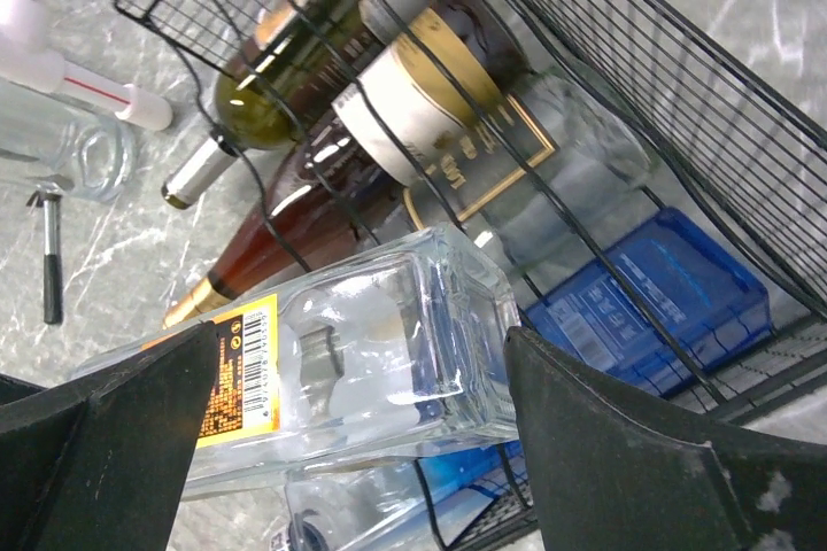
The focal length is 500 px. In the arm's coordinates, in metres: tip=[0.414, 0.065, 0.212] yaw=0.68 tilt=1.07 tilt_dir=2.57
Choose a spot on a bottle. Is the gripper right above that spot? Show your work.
Bottle: pixel (463, 31)
Where the gripper would land: (519, 332)
Error right in the image ~ -0.008 m
Error up in the image ~ 0.168 m
Image right, in the arm's axes = (cos(yaw), sin(yaw)) = (cos(0.68), sin(0.68)) = (0.778, 0.629)
Image up, in the arm's axes = (-sin(yaw), cos(yaw)) = (-0.629, 0.778)
Move = error right * image right + error up * image up = -0.008 * (0.778, 0.629) + 0.168 * (-0.629, 0.778) = (-0.112, 0.126) m
Target = tip + move = (0.414, 0.065) + (-0.112, 0.126) = (0.302, 0.191) m
Distance to move = sqrt((-0.112)**2 + 0.126**2) = 0.169 m
Lined up (within 0.02 m)? 0.169 >= 0.02, so no
